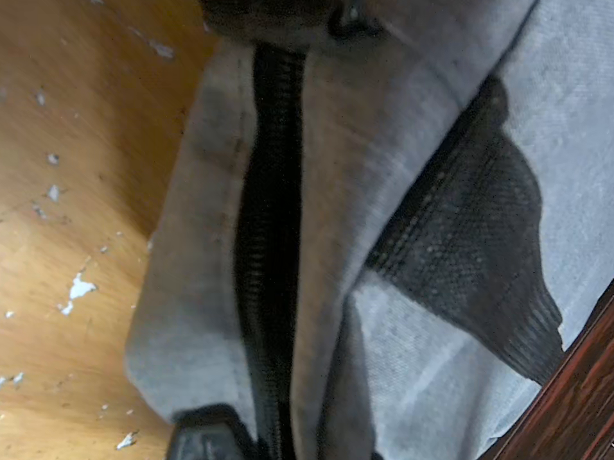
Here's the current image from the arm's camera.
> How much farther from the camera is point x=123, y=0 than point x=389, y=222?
About 2.6 cm.
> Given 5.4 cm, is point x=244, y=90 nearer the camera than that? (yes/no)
no
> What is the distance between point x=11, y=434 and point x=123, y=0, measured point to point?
About 12.8 cm, straight-line.
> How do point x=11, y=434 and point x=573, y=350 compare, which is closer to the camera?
Looks like point x=11, y=434.
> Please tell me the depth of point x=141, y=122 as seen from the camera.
It's 12.0 cm away.
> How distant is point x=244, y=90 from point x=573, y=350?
The distance is about 81.4 cm.
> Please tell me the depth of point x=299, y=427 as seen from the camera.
That's 7.6 cm.
